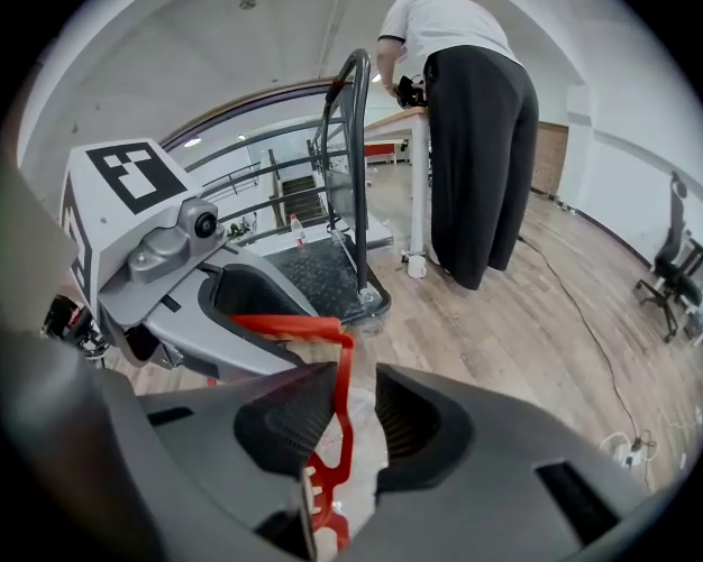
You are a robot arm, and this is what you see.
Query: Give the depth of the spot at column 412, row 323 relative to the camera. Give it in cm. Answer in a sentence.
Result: From where the picture was taken, the spot at column 412, row 323 is about 67.3 centimetres away.
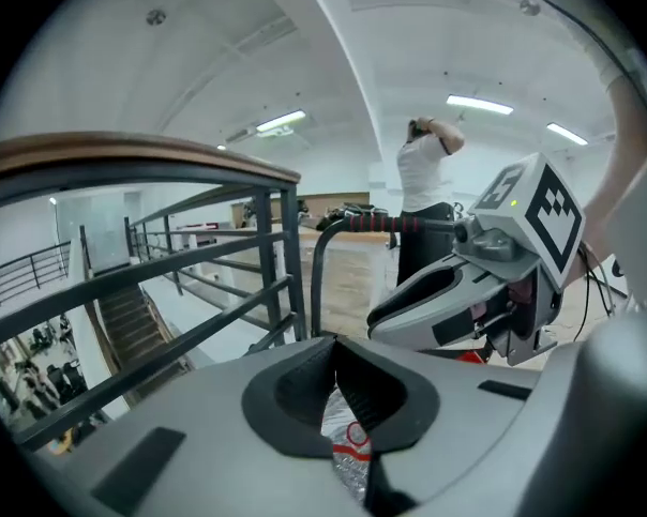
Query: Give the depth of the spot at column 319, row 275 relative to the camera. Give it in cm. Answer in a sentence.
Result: From where the picture was taken, the spot at column 319, row 275 is about 43.8 centimetres away.
